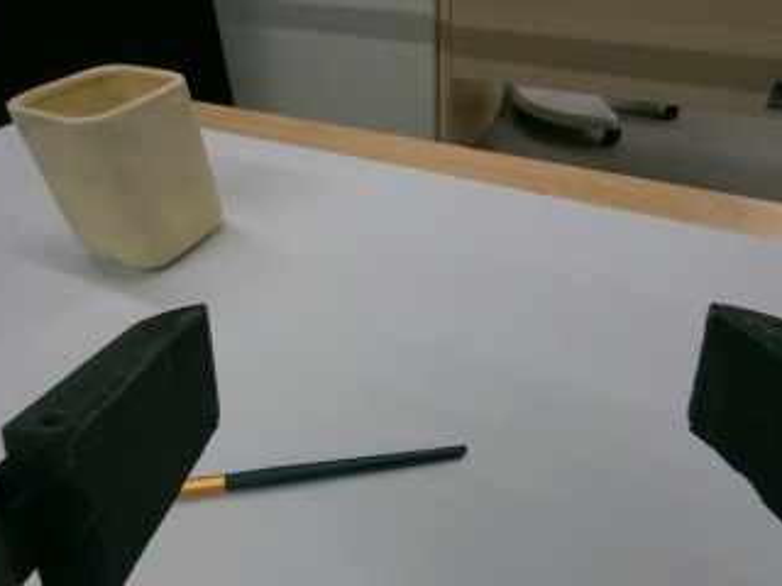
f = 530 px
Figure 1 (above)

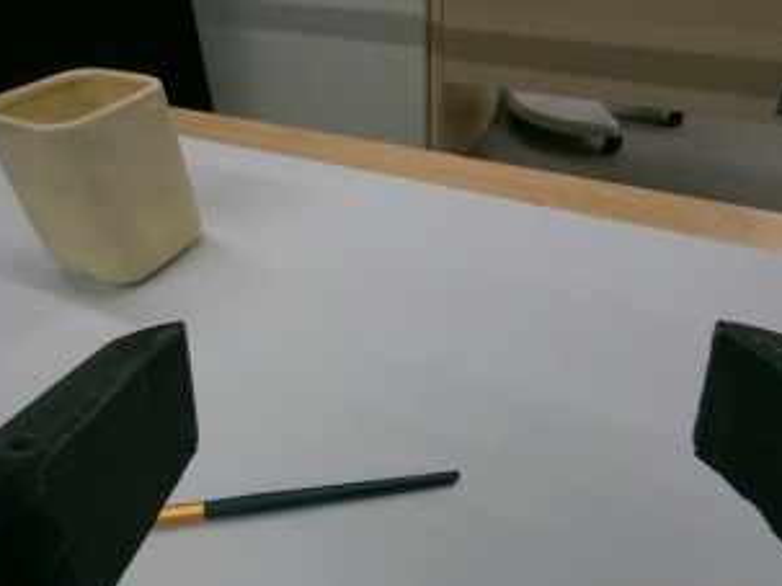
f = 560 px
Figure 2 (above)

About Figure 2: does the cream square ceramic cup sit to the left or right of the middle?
left
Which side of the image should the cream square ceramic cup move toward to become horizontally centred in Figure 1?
right
